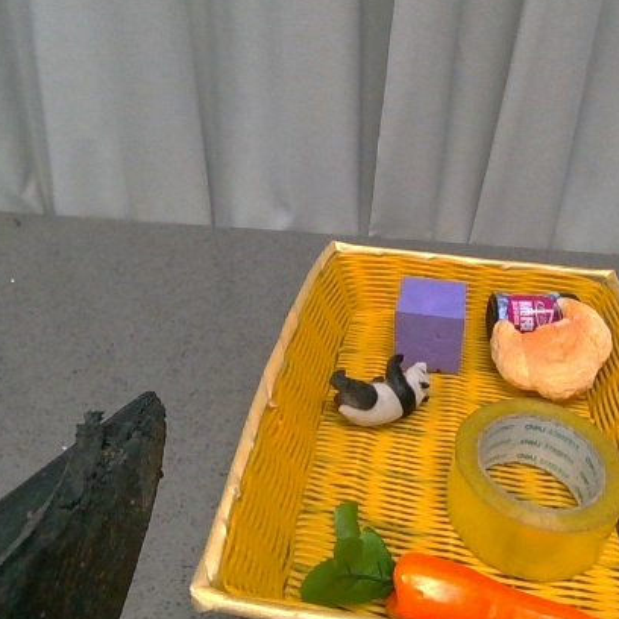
Quick one: depth of the basket at x=301, y=461 (cm)? A rough figure will do. Tell me briefly.
=> Around 42 cm.
Does the basket at x=301, y=461 appear on the left or right relative to the tool tip? Tell me briefly.
=> Hmm, left.
The tape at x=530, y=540 — how much sideways and how much up or down to line up (cm)? A rough figure will do. Answer in a sentence.
=> Translate 9 cm right and 22 cm down.
What is the depth gap between the gripper fingertips and the tape, along the approach direction only (cm)? A rough figure will do. Tell me briefly.
=> Approximately 15 cm.
